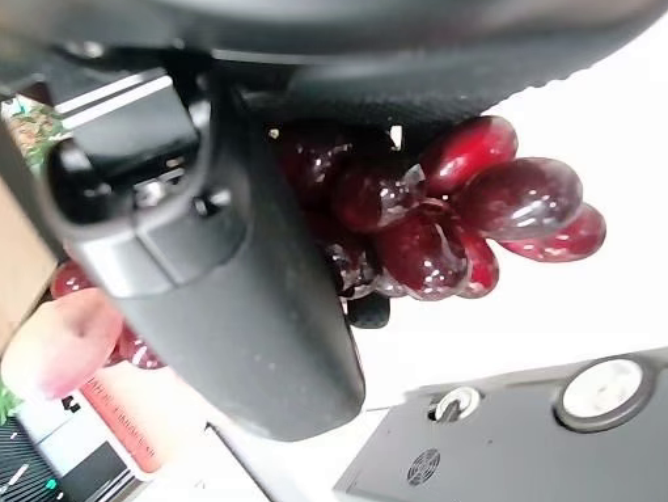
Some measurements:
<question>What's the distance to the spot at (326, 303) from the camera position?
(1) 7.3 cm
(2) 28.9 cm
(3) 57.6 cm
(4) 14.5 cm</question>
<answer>1</answer>
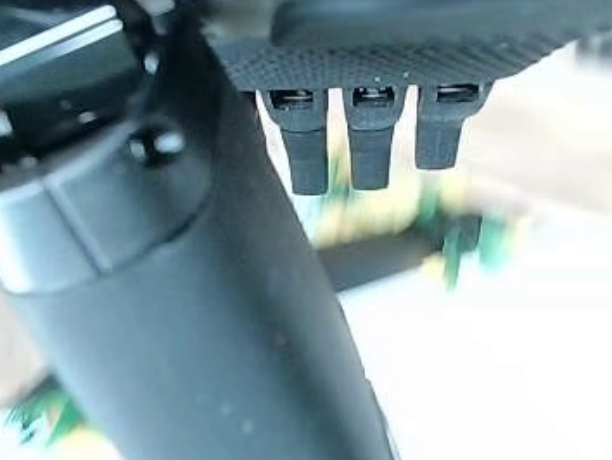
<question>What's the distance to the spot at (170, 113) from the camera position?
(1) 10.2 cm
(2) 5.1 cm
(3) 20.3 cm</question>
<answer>2</answer>
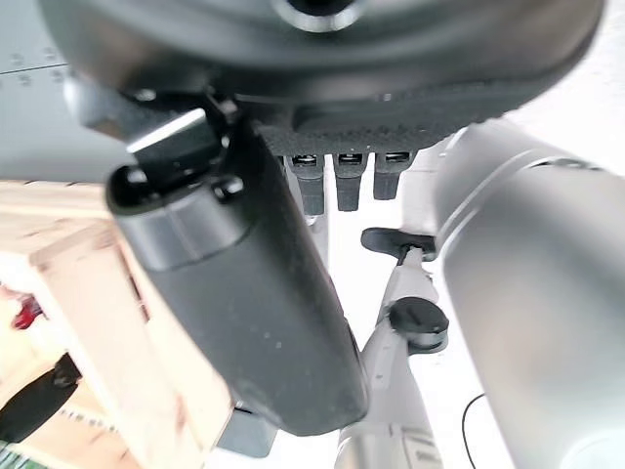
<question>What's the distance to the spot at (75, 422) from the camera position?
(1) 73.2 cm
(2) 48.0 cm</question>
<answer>2</answer>
